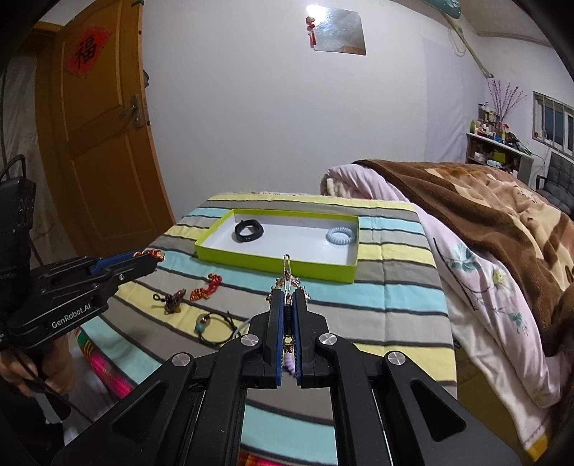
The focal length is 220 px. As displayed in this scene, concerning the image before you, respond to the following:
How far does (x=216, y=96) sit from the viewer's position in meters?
1.107

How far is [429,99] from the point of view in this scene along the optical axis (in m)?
1.276

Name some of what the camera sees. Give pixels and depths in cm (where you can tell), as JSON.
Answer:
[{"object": "black band", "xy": [248, 229]}, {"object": "red bead string", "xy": [211, 288]}, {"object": "black cord bracelet", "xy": [212, 326]}, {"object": "brown blanket", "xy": [484, 215]}, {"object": "light blue coil tie", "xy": [343, 237]}, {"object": "brown knot charm", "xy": [174, 301], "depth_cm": 28.8}]

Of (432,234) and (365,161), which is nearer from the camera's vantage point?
(432,234)

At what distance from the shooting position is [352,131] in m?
1.375

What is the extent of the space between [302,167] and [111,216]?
4.366 ft

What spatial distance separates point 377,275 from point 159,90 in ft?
5.043

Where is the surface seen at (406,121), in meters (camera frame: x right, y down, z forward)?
(0.961, -0.946, 1.376)

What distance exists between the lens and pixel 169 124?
1138mm

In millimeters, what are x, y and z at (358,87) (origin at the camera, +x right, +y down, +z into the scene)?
(508, -1065, 1200)

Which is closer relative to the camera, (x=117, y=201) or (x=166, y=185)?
(x=117, y=201)

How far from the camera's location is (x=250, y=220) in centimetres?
46.5

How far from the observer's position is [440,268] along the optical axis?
414 mm

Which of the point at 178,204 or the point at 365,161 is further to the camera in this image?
the point at 178,204

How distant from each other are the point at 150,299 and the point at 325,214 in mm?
360

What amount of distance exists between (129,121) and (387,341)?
1304mm

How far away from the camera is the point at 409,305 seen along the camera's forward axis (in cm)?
25.8

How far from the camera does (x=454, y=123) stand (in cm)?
141.5
